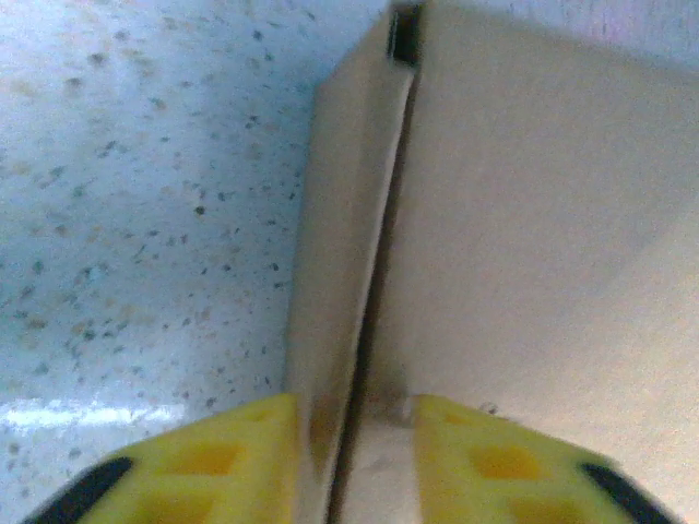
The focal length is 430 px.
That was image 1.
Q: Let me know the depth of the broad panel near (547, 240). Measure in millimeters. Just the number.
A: 99
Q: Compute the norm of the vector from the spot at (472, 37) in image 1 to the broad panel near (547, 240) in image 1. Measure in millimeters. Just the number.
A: 49
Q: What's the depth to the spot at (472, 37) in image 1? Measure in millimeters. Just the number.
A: 75
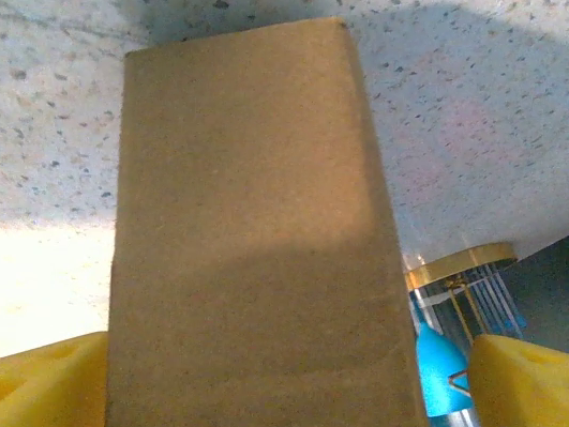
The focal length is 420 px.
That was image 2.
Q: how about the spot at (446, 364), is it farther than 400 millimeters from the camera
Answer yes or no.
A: yes
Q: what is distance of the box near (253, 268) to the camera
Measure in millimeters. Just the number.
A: 73
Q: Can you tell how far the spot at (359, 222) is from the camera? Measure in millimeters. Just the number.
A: 73
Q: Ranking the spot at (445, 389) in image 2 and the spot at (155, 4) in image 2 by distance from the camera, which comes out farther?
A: spot at (445, 389) in image 2
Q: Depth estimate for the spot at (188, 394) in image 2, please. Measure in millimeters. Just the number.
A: 69
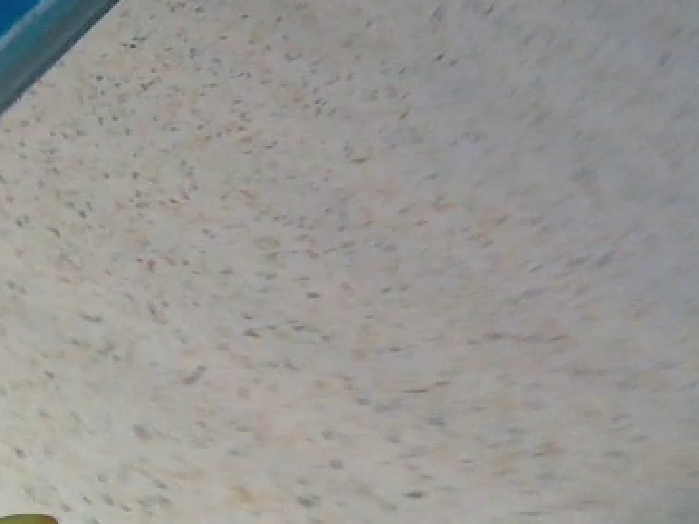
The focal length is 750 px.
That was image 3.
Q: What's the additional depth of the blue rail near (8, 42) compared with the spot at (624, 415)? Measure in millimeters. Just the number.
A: 89
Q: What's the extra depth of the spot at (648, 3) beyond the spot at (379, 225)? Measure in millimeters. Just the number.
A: 51
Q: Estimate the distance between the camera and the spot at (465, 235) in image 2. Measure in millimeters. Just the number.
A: 392
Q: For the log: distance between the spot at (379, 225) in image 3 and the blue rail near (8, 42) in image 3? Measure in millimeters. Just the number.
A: 186
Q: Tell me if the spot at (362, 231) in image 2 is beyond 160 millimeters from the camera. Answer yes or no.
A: no
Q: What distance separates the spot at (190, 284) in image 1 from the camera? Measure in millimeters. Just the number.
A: 112
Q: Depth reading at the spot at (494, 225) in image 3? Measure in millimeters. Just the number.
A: 289
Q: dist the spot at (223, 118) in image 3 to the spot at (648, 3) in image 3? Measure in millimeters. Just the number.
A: 203
